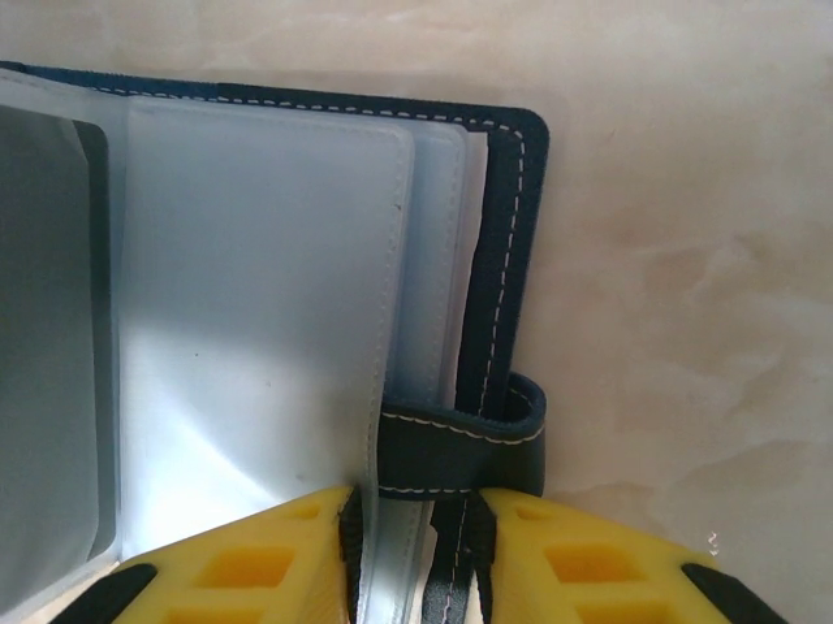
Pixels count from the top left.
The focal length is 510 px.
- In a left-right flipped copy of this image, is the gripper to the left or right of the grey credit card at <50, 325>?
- left
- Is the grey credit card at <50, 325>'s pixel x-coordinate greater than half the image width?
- no
